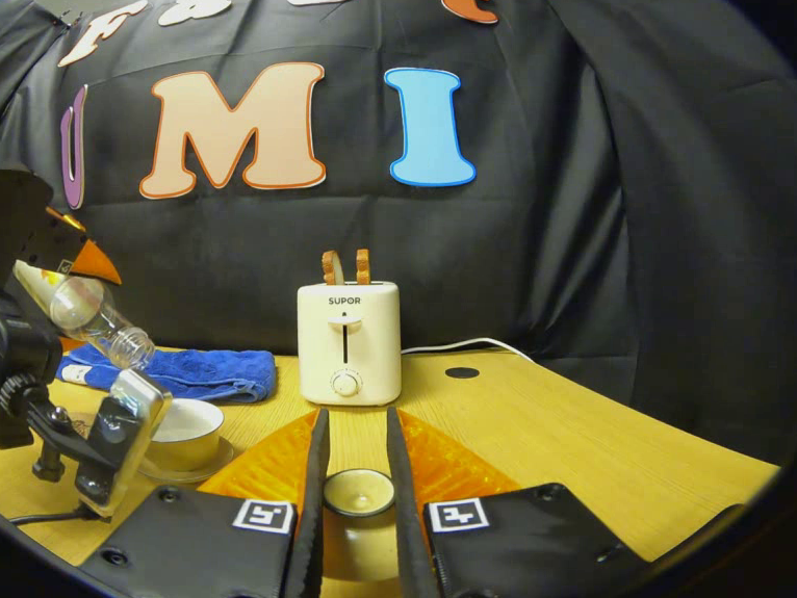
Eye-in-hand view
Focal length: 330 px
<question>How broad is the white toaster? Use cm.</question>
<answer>about 12.6 cm</answer>
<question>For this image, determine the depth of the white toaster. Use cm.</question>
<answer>about 38.7 cm</answer>
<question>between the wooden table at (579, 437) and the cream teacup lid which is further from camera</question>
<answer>the wooden table</answer>
